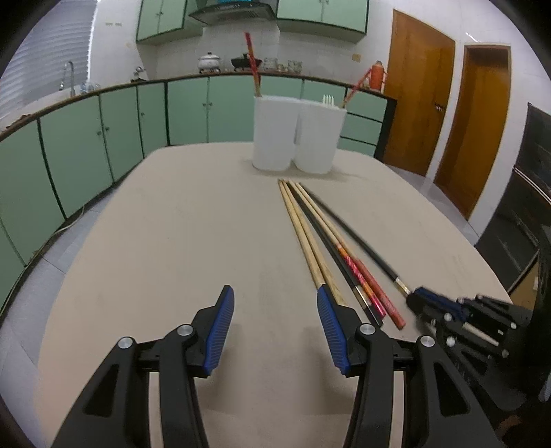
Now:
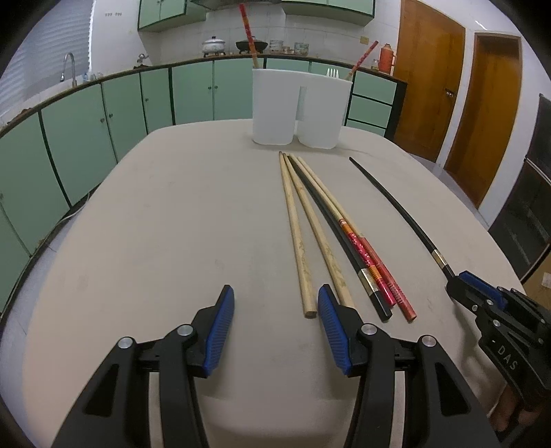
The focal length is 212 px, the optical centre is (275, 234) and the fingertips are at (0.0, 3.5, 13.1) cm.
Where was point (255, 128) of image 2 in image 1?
[255, 153]
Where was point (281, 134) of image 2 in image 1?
[280, 161]
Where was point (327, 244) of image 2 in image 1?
[326, 266]
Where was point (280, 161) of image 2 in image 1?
[280, 188]
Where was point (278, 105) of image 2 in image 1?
[277, 133]
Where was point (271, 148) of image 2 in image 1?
[270, 174]
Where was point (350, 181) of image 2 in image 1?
[344, 207]
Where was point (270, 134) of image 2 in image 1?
[270, 160]
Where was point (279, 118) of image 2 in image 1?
[278, 145]
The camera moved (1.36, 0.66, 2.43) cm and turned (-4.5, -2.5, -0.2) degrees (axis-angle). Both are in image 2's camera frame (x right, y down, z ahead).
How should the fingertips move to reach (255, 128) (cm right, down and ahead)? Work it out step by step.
In image 1: (255, 153)
Lens distortion: small
Corrected for the turn = (255, 153) rotated by (4.5, 2.5, 0.2) degrees = (264, 134)
Parallax in x = 264 − 255 = 9 px, too small to triangulate
Depth by eye ≈ 30.3 cm
Right of the camera ≈ -3.2 cm
Down from the camera ≈ -16.8 cm
From the fingertips = (right, down, depth) − fingertips = (-3.2, -16.8, 30.3) − (0.0, 3.5, 13.1) = (-3.2, -20.3, 17.2) cm
If I closed now, would that point be between the fingertips? no
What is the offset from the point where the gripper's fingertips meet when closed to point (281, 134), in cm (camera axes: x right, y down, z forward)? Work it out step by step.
In image 1: (280, 161)
Lens distortion: small
Corrected for the turn = (280, 161) rotated by (4.5, 2.5, 0.2) degrees = (290, 142)
Parallax in x = 290 − 281 = 9 px, too small to triangulate
Depth by eye ≈ 30.5 cm
Right of the camera ≈ 0.9 cm
Down from the camera ≈ -15.6 cm
From the fingertips = (right, down, depth) − fingertips = (0.9, -15.6, 30.5) − (0.0, 3.5, 13.1) = (0.9, -19.1, 17.4) cm
If I closed now, would that point be between the fingertips? no
